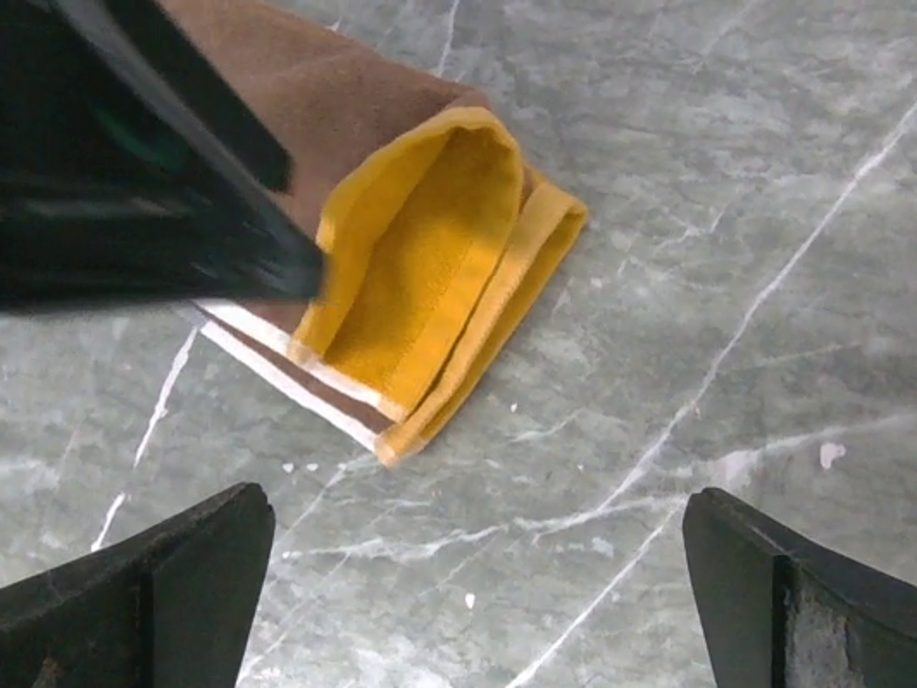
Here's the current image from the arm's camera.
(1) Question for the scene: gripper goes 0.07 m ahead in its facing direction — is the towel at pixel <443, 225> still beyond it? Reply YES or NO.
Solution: YES
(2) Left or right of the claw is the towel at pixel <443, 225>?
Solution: left
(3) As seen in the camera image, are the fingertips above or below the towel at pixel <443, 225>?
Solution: below
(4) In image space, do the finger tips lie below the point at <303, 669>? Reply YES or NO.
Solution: NO
